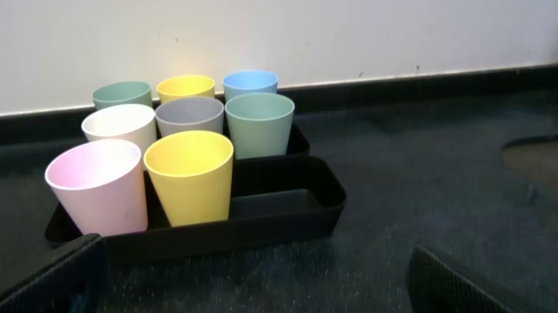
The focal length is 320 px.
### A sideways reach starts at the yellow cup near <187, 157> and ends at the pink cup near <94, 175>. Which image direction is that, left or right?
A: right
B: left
B

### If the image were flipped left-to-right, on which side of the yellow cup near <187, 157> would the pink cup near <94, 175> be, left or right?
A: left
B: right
B

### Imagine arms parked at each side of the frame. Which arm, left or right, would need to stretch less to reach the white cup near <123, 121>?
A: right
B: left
B

